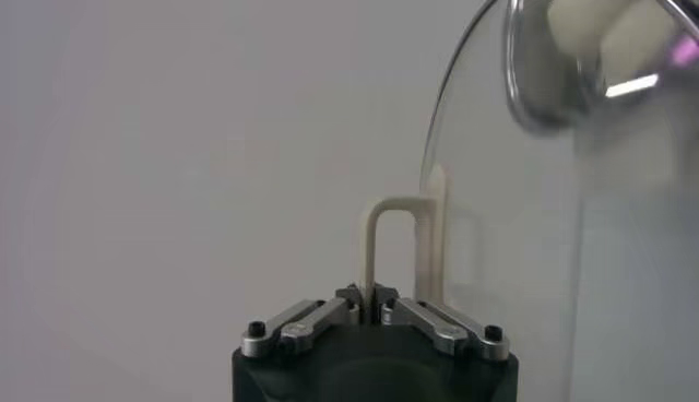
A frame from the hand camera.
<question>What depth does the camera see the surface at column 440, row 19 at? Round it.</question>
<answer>roughly 58 cm</answer>
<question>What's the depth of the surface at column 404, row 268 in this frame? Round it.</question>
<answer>roughly 57 cm</answer>
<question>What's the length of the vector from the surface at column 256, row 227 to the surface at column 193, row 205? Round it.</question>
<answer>roughly 12 cm</answer>
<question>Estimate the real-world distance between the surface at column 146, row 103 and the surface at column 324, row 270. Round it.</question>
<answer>roughly 42 cm</answer>
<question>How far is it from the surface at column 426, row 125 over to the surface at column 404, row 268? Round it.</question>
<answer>roughly 23 cm</answer>
